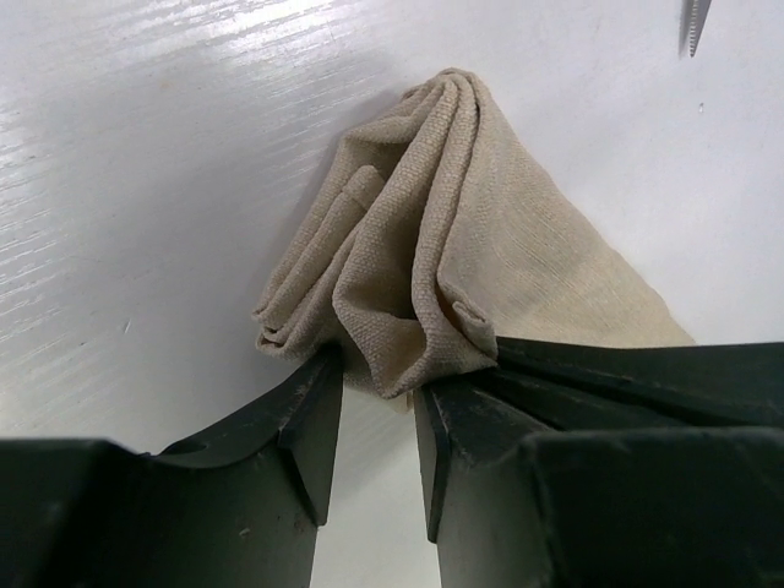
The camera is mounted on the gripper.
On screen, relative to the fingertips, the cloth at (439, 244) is higher.
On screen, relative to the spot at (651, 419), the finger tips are higher.
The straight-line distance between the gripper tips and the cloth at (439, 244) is 5.3 cm.
